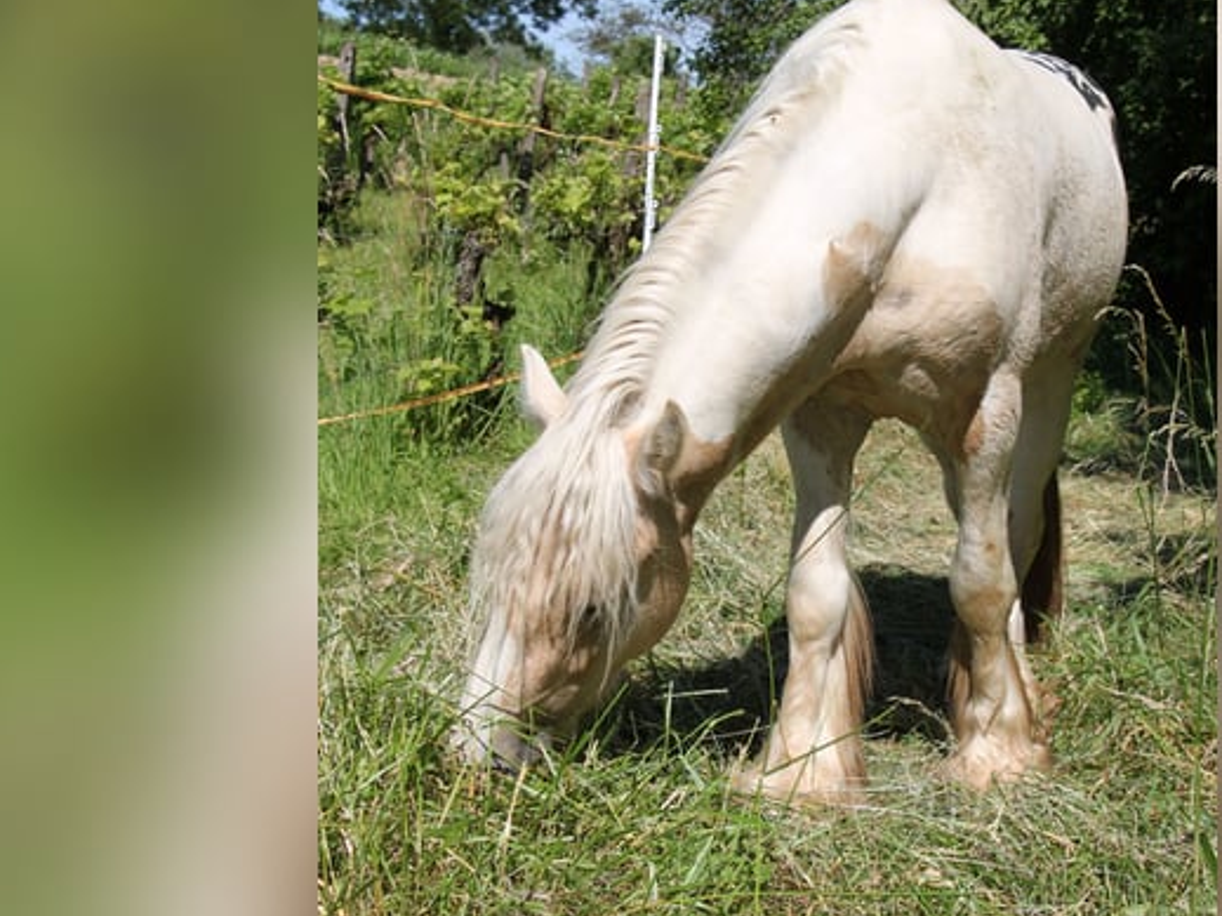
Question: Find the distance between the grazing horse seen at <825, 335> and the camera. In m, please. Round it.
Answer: 2.7

